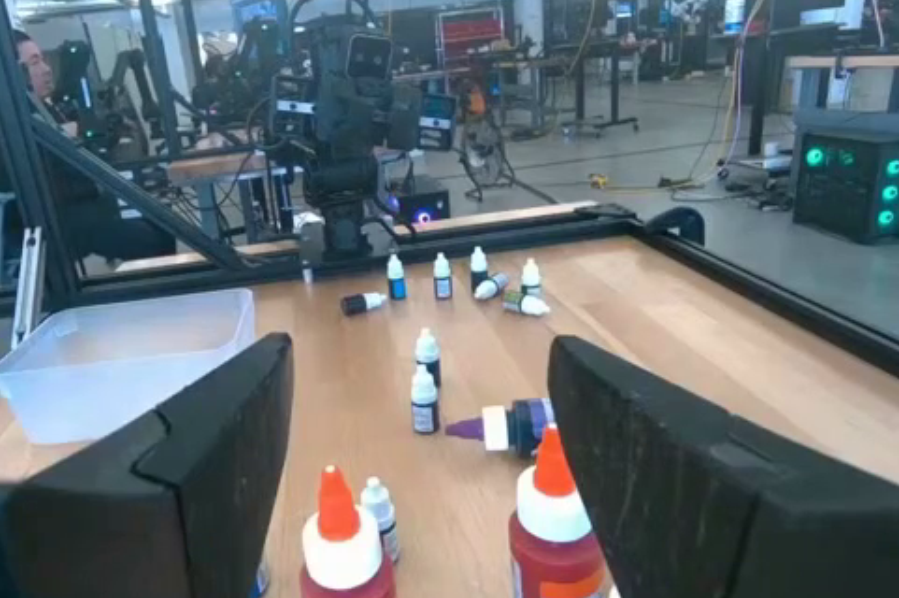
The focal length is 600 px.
- Given the gripper's current pointing direction, how far ahead of the fingertips is the white cap at (423, 380)?
a) 0.265 meters
b) 0.527 meters
- a)
- In the wrist cam, what up/down offset separates the end effector's pointing axis from the white cap at (423, 380)?
a) up by 0.162 meters
b) down by 0.162 meters
- b)
